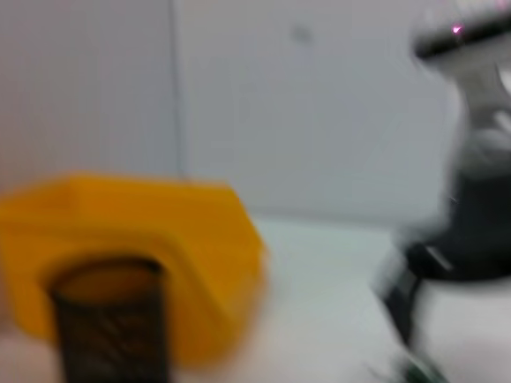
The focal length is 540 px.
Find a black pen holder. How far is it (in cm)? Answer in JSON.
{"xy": [111, 345], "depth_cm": 33.6}
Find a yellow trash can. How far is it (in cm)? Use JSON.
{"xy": [134, 229], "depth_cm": 41.3}
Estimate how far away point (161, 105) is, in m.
0.829
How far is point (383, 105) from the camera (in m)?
0.761
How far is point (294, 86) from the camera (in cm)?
79.5
